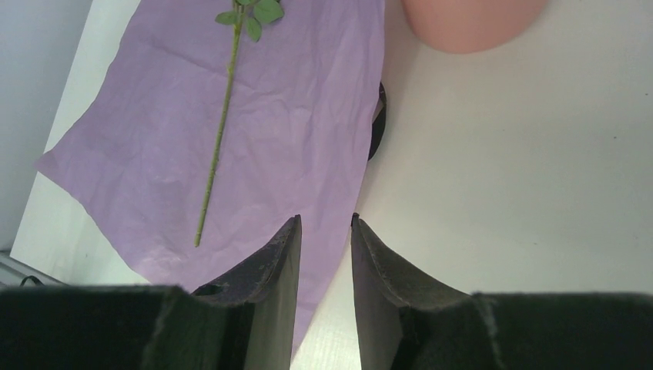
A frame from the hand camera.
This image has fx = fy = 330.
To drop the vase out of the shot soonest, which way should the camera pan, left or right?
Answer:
left
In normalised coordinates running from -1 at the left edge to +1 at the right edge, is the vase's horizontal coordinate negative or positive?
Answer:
positive
